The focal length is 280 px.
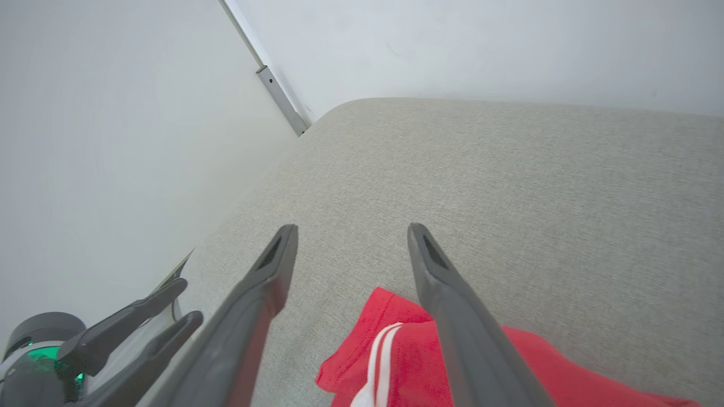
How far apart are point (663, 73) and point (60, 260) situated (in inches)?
46.43

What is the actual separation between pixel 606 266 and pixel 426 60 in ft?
1.63

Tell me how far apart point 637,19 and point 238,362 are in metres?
0.53

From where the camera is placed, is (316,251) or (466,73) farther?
(466,73)

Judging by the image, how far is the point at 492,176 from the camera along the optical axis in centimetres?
28.0

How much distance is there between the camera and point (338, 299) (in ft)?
0.87

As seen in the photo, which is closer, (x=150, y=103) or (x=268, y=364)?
(x=268, y=364)

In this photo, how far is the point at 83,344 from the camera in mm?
158

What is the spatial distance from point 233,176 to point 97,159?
0.33 m

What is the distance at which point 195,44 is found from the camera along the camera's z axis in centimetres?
72.9

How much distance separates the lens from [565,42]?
1.290 feet

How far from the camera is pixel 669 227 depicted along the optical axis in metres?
0.19

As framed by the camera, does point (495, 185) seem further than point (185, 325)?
Yes

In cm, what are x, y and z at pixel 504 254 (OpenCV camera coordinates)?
(11.7, 4.3, 22.4)

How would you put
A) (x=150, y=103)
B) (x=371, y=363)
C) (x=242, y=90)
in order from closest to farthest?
(x=371, y=363)
(x=150, y=103)
(x=242, y=90)

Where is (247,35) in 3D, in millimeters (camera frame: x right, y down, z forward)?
(-336, -494, 815)

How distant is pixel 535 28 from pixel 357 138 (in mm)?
313

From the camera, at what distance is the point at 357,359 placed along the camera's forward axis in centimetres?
20.6

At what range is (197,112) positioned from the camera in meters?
0.77

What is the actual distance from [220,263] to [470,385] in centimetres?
40.1

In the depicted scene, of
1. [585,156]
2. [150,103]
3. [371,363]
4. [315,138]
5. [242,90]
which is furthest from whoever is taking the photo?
[242,90]

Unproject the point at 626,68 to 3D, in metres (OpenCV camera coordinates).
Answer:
(0.373, -0.186, 0.370)

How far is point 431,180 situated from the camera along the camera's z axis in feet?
1.01
